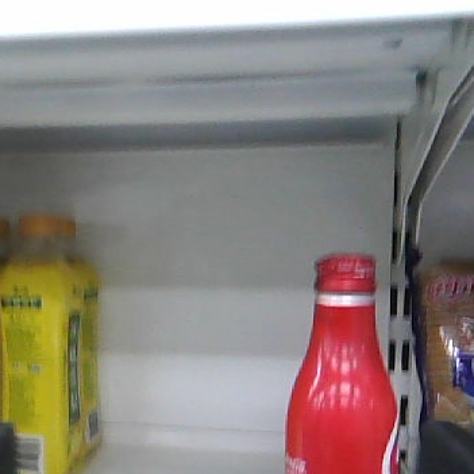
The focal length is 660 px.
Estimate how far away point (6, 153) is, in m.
0.632
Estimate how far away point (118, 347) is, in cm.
62.5
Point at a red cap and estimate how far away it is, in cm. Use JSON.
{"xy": [343, 273], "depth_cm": 29.9}
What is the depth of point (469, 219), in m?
0.571
